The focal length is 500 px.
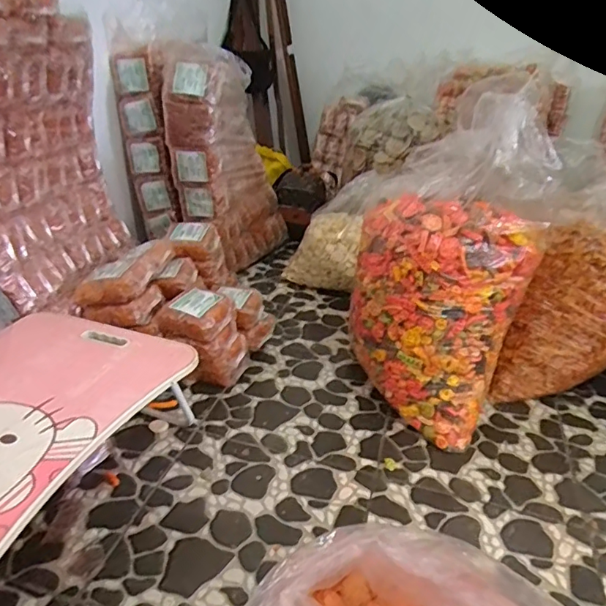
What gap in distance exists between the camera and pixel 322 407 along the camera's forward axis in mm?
1168

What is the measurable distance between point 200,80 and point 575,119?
4.230ft

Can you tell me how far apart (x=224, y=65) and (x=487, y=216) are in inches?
32.72

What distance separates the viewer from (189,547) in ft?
2.755

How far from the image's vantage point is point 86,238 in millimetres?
1204

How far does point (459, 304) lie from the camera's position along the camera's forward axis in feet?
3.290

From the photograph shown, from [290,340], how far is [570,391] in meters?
0.721

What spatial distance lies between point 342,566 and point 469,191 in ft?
2.328

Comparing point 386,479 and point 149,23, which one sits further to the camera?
point 149,23

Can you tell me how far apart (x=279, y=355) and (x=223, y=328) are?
0.809 ft

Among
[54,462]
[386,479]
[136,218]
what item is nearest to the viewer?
[54,462]

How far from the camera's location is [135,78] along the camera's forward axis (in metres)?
1.365

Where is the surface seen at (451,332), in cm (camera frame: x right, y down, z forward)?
(29.9, 6.0, 101.7)

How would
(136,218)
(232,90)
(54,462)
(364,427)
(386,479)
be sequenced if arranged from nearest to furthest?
(54,462), (386,479), (364,427), (232,90), (136,218)

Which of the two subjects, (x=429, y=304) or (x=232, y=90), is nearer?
(x=429, y=304)

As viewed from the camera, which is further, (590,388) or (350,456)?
(590,388)

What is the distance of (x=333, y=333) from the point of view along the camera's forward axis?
1.429 metres

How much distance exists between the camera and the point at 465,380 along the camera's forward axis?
1.059m

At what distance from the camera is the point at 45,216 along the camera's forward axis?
3.575 feet

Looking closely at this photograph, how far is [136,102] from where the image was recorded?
1.368 metres

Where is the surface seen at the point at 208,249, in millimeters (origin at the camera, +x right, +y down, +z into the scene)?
(-250, -142, 1330)

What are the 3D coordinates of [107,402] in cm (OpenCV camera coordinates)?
(-30.8, 15.7, 79.6)

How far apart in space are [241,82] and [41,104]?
2.145ft
